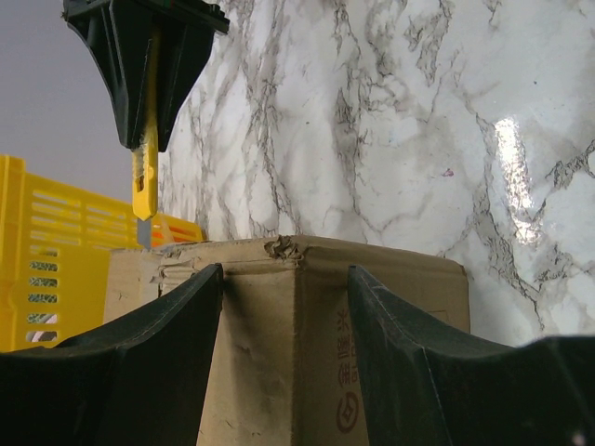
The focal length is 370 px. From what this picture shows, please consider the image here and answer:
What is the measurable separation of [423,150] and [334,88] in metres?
0.132

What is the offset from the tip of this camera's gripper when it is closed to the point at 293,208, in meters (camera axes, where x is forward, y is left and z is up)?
(0.253, 0.001, 0.039)

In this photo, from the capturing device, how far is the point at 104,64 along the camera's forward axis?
0.230 meters

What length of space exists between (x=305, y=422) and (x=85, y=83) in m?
0.768

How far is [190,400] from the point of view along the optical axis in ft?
0.340

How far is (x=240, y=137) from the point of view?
48.9cm

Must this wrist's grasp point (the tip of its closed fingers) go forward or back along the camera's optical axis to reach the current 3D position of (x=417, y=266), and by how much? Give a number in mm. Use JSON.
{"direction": "forward", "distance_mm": 54}

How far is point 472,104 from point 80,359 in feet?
0.994

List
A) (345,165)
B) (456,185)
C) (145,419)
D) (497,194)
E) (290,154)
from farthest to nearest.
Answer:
(290,154) > (345,165) > (456,185) > (497,194) > (145,419)

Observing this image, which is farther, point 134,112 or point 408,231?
point 408,231

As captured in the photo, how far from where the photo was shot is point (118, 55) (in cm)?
20.2

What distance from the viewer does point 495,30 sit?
0.274m

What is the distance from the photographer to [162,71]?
22.8 cm

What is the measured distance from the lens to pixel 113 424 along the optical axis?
0.065 m

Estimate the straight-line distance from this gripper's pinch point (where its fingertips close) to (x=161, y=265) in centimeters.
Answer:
7.8

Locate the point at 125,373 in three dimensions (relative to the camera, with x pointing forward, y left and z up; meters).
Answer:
(0.067, 0.032, -0.027)

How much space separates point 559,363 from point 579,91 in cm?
27.3

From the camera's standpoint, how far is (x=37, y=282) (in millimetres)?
321

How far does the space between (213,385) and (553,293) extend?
214 mm

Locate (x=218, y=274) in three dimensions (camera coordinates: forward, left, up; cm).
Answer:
(13.9, 3.1, -1.8)

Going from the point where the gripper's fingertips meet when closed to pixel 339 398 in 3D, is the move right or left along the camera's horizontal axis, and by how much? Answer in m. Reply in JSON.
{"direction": "right", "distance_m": 0.021}

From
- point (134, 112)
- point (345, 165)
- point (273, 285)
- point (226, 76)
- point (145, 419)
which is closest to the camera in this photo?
point (145, 419)

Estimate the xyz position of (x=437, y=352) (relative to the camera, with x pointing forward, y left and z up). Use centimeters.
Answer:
(6.1, -2.3, -2.1)

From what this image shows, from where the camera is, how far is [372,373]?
0.330ft

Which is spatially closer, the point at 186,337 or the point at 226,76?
the point at 186,337

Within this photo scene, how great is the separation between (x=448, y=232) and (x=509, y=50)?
14.1 centimetres

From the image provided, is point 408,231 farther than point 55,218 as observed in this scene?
No
